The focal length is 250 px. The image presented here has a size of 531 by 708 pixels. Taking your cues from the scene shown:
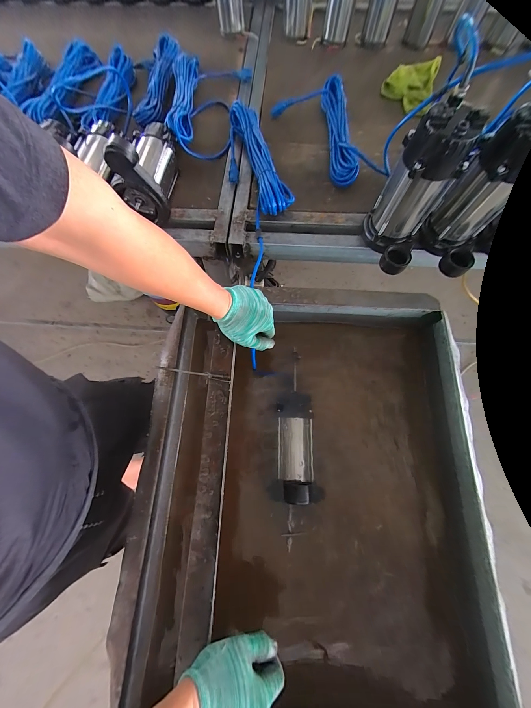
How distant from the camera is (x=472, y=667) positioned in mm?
442

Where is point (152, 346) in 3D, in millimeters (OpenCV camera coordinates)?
(-620, -40, 1355)

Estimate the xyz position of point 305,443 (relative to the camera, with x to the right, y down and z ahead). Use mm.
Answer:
(87, 193, 531)

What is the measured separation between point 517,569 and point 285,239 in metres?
1.60

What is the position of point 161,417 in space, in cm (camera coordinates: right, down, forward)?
(-19.3, 11.9, 45.9)

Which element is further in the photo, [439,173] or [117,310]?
[117,310]

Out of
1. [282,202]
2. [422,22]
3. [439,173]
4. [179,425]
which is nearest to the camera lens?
[439,173]

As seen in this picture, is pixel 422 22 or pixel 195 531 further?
pixel 422 22

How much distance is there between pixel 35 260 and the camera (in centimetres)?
144.8

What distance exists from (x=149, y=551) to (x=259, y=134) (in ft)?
3.12

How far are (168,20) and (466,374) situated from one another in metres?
2.06

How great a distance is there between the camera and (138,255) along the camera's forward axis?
0.808 ft

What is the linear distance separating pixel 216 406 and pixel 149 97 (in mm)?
904

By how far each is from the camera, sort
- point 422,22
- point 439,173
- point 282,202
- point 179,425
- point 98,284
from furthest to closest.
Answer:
point 98,284 > point 422,22 > point 282,202 > point 179,425 > point 439,173

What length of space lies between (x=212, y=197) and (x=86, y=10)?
120.4 centimetres

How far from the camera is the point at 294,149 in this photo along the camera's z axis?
0.70 metres

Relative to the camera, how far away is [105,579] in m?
1.07

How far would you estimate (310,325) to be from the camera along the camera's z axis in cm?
62.3

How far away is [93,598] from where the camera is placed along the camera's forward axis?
1.04 metres

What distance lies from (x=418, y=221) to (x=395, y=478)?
537 millimetres

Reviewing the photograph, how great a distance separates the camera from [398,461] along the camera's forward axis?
1.782 feet

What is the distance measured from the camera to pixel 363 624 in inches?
16.62
